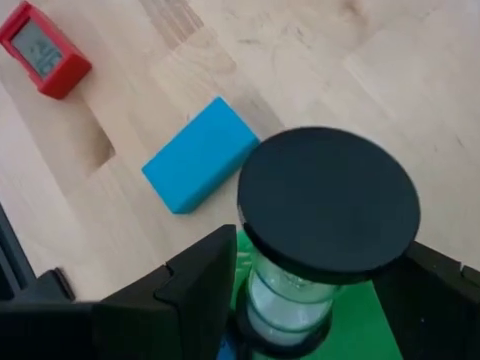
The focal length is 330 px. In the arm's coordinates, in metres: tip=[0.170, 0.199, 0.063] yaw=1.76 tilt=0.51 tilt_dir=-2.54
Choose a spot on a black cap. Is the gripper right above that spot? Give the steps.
Black cap: at (329, 200)
Where the gripper would land: (300, 236)
Gap right in the image ≈ 0.011 m
Gap up in the image ≈ 0.010 m
Image right, in the arm's axes = (cos(yaw), sin(yaw)) = (cos(1.76), sin(1.76)) = (-0.188, 0.982)
Image up, in the arm's axes = (-sin(yaw), cos(yaw)) = (-0.982, -0.188)
Move = gap right × image right + gap up × image up = 0.011 × (-0.188, 0.982) + 0.010 × (-0.982, -0.188) = (-0.012, 0.009) m
New position = tip + move = (0.170, 0.199) + (-0.012, 0.009) = (0.158, 0.208) m
Distance to move = √((-0.012)² + 0.009²) = 0.015 m
Lined up (within 0.02 m)? 0.015 < 0.02, so yes
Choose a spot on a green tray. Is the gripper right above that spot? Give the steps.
Green tray: at (360, 339)
Where the gripper would land: (300, 236)
Gap right in the image ≈ 0.023 m
Gap up in the image ≈ -0.057 m
Image right, in the arm's axes = (cos(yaw), sin(yaw)) = (cos(1.76), sin(1.76)) = (-0.188, 0.982)
Image up, in the arm's axes = (-sin(yaw), cos(yaw)) = (-0.982, -0.188)
Move = gap right × image right + gap up × image up = 0.023 × (-0.188, 0.982) + (-0.057) × (-0.982, -0.188) = (0.052, 0.033) m
New position = tip + move = (0.170, 0.199) + (0.052, 0.033) = (0.222, 0.232) m
Distance to move = √(0.052² + 0.033²) = 0.062 m
Lined up (within 0.02 m)? 0.062 ≥ 0.02, so no
